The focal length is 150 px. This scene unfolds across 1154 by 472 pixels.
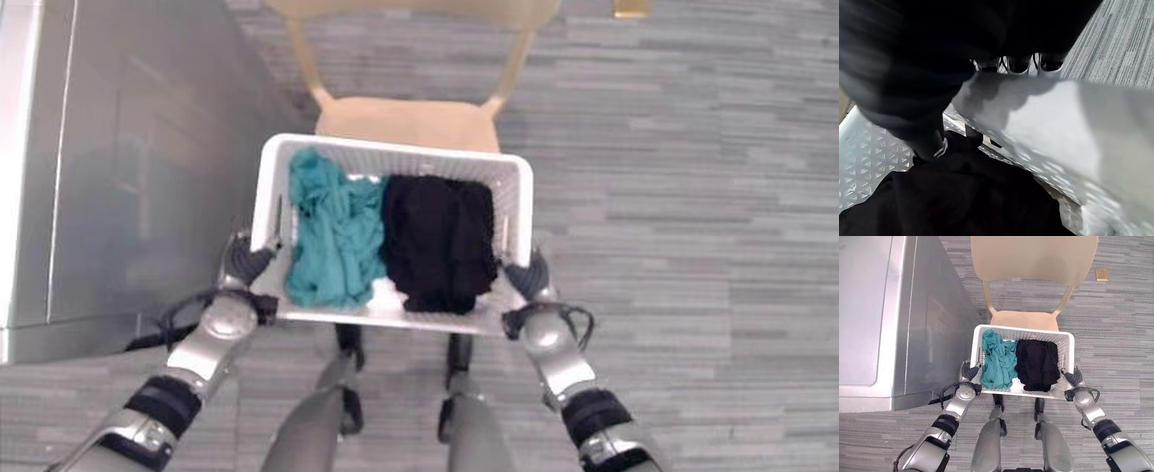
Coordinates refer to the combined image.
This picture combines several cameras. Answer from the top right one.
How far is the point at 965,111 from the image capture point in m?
0.088

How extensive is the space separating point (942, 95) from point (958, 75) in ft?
0.038

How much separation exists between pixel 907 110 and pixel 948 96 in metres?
0.018

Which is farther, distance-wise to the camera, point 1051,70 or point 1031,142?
point 1051,70

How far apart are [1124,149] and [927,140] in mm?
86

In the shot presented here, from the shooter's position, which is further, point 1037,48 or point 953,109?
point 953,109

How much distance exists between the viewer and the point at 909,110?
66 mm

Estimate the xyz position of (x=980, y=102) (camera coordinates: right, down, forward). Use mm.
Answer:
(-4, -12, 79)

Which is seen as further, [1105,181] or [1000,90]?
[1000,90]

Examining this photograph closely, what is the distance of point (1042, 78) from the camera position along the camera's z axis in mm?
61

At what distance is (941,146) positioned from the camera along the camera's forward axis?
101 mm

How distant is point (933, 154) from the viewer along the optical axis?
0.101 meters

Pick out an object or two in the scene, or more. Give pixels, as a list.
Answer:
- black cloth [961,196]

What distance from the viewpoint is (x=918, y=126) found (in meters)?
0.077

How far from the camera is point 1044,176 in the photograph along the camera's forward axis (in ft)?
0.356

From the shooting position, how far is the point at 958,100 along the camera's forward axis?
0.090 m

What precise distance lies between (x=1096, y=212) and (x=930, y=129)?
140 millimetres

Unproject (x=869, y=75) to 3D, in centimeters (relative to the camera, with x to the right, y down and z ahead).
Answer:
(-3.9, -1.6, 5.1)
